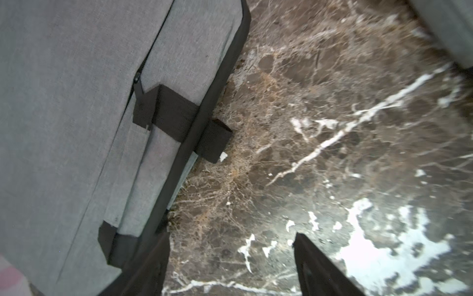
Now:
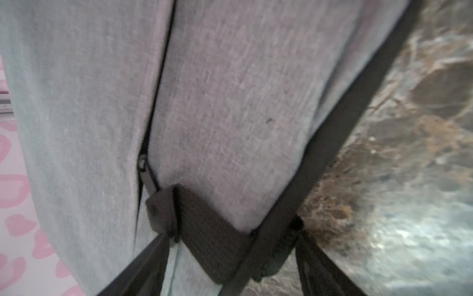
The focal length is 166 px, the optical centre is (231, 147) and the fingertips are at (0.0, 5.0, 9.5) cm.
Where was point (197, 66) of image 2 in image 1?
[178, 33]
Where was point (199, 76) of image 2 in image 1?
[178, 37]
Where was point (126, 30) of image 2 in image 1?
[141, 10]
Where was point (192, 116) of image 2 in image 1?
[172, 54]
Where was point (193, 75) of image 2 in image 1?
[175, 36]
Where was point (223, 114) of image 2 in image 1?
[188, 52]
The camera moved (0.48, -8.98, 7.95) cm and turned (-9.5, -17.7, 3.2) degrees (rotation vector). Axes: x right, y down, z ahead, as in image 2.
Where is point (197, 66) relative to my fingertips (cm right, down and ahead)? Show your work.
In image 1: (178, 33)
Lens distortion: small, but non-square pixels can throw off triangulation
Depth ≈ 7.9 cm
Right of the camera ≈ -1.6 cm
Down from the camera ≈ -3.6 cm
From the fingertips = (right, down, depth) − fingertips = (-1.6, -3.6, 7.9) − (0.0, 5.0, 9.5) = (-1.6, -8.6, -1.6) cm
If I closed now, would that point be between the fingertips? no
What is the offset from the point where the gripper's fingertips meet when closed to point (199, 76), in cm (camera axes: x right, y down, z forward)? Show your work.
In image 1: (178, 37)
Lens distortion: small, but non-square pixels can throw off triangulation
Depth ≈ 8.0 cm
Right of the camera ≈ -1.5 cm
Down from the camera ≈ -3.2 cm
From the fingertips = (right, down, depth) − fingertips = (-1.5, -3.2, 8.0) − (0.0, 5.0, 9.5) = (-1.5, -8.2, -1.5) cm
If I closed now, would that point be between the fingertips? no
